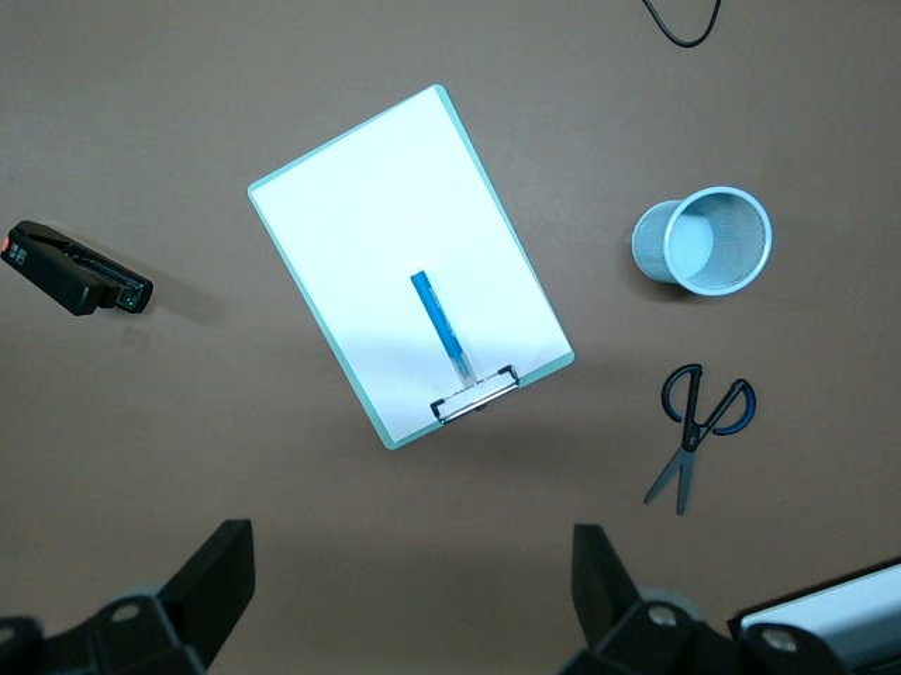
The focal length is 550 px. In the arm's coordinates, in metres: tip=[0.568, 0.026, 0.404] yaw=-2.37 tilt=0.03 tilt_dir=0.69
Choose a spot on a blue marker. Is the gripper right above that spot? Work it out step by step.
Blue marker: at (420, 281)
Where the gripper would land: (451, 354)
Offset right in the image ≈ -0.031 m
Offset up in the image ≈ 0.075 m
Image right, in the arm's axes = (cos(yaw), sin(yaw)) = (cos(-2.37), sin(-2.37)) = (-0.717, -0.697)
Image up, in the arm's axes = (-sin(yaw), cos(yaw)) = (0.697, -0.717)
Move = offset right × image right + offset up × image up = -0.031 × (-0.717, -0.697) + 0.075 × (0.697, -0.717) = (0.075, -0.032) m
Goal = tip + move = (0.568, 0.026) + (0.075, -0.032) = (0.643, -0.006) m
Length of the move = √(0.075² + (-0.032)²) = 0.082 m
Lined up (within 0.02 m)? 0.082 ≥ 0.02, so no
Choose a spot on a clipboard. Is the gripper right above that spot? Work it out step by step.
Clipboard: at (389, 203)
Where the gripper would land: (451, 354)
Offset right in the image ≈ -0.062 m
Offset up in the image ≈ 0.153 m
Image right, in the arm's axes = (cos(yaw), sin(yaw)) = (cos(-2.37), sin(-2.37)) = (-0.717, -0.697)
Image up, in the arm's axes = (-sin(yaw), cos(yaw)) = (0.697, -0.717)
Move = offset right × image right + offset up × image up = -0.062 × (-0.717, -0.697) + 0.153 × (0.697, -0.717) = (0.151, -0.066) m
Goal = tip + move = (0.568, 0.026) + (0.151, -0.066) = (0.719, -0.040) m
Length of the move = √(0.151² + (-0.066)²) = 0.165 m
Lined up (within 0.02 m)? 0.165 ≥ 0.02, so no
